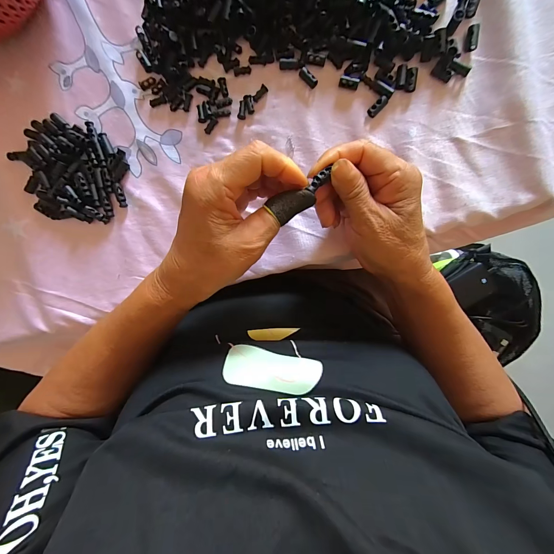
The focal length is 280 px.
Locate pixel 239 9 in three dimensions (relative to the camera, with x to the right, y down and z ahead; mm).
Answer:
(-34, -241, 251)

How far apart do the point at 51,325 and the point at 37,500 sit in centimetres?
20.9

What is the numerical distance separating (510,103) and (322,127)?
0.537 ft

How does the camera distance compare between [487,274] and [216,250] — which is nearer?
[216,250]

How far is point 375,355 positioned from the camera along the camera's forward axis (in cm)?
24.7

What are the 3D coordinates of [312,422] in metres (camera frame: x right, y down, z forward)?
(0.024, 0.098, 0.188)

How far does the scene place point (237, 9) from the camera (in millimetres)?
251

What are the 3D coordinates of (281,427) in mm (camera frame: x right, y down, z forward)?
(3, 102, 187)

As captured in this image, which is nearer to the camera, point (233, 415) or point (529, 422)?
point (233, 415)

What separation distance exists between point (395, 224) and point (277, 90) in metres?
0.180

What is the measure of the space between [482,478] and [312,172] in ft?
0.758

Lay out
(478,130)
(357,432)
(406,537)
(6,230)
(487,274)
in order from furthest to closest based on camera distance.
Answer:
1. (487,274)
2. (6,230)
3. (478,130)
4. (357,432)
5. (406,537)

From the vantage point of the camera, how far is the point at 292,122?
10.84 inches

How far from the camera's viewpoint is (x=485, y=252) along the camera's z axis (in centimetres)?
56.9

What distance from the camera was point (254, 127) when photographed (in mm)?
280

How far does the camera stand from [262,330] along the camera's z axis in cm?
26.7

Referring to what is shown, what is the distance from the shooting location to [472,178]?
260 millimetres

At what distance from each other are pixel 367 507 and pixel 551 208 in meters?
0.303

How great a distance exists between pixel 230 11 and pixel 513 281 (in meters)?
0.644

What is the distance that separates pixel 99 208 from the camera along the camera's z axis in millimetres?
299

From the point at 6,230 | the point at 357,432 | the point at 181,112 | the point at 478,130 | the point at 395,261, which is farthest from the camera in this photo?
the point at 6,230

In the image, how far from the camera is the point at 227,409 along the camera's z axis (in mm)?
189

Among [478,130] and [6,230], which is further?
[6,230]
